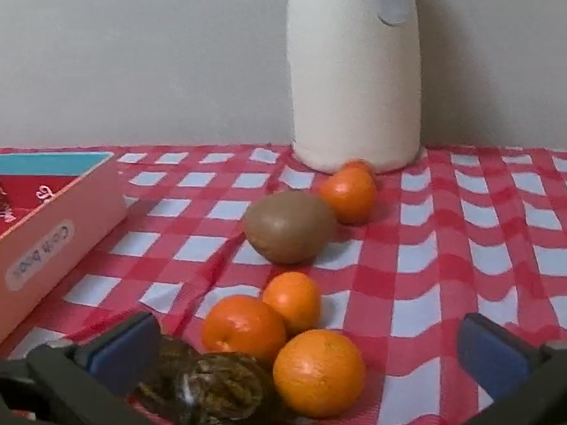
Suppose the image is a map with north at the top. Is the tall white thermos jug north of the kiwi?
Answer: Yes
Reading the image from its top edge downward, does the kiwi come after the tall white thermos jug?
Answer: Yes
